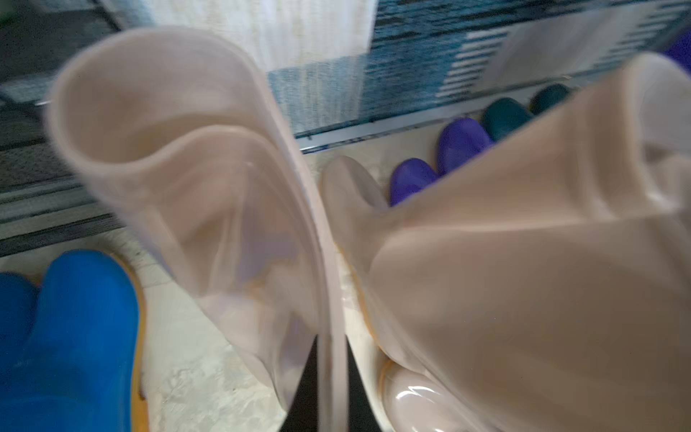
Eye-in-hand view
Q1. Depth to the spot at x=365, y=28, please. In centimetres, please. No need to be exact.
A1. The camera is 27 centimetres from the spot at x=365, y=28.

Q2. How far does the spot at x=313, y=52 lie from the point of view of this shot? In centimetres, please. No need to be exact.
A2. 28 centimetres, roughly.

Q3. Give the depth of the spot at x=478, y=37 relative to the camera. In centimetres, please. No need to be exact.
A3. The camera is 33 centimetres from the spot at x=478, y=37.

Q4. So how far away from us is the spot at x=193, y=398 in this picture? In centimetres, please. No need to be exact.
A4. That's 27 centimetres.

Q5. Let me know the depth of the spot at x=574, y=69. In centimetres, please. No need to be exact.
A5. I'd say 47 centimetres.

Q6. In this picture, how far from the camera is the spot at x=349, y=49? In centimetres, please. No need to be exact.
A6. Maybe 29 centimetres.

